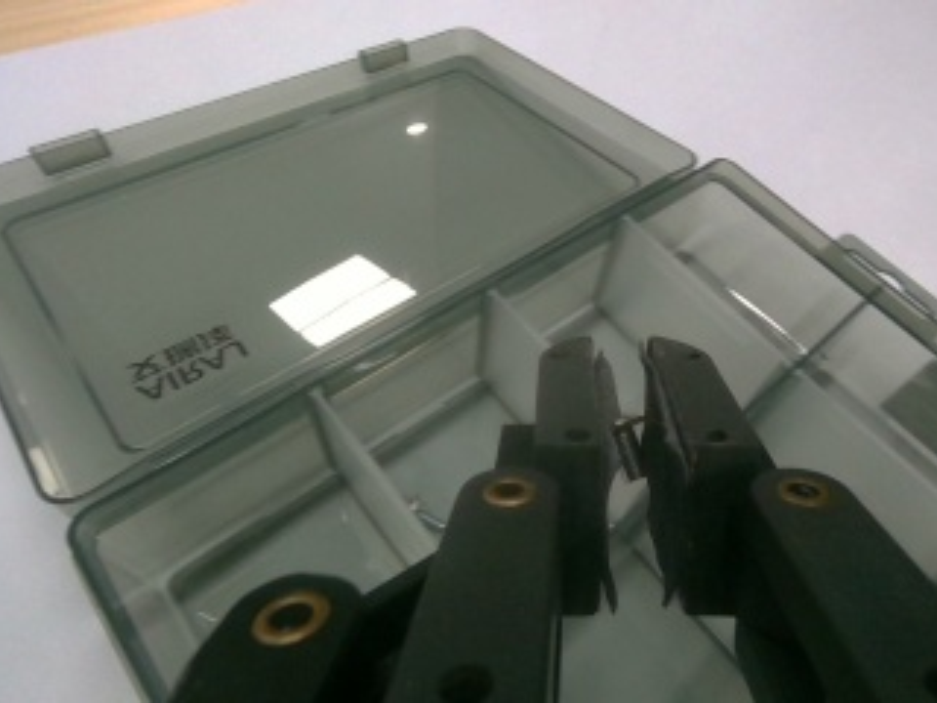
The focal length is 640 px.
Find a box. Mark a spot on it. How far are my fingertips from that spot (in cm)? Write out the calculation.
Where the fingertips would meet: at (614, 394), depth: about 11.4 cm
Box: at (273, 276), depth: about 19.7 cm
Forward = object depth - fingertip depth = 19.7 - 11.4 = 8.3 cm
Right of the fingertips: about -9.9 cm
Down from the fingertips: about -3.1 cm
Distance = sqrt(forward^2 + right^2 + down^2) = sqrt(8.3^2 + (-9.9)^2 + (-3.1)^2) = 13.3 cm
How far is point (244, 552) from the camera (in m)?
0.154
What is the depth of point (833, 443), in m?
0.164
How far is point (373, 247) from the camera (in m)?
0.211
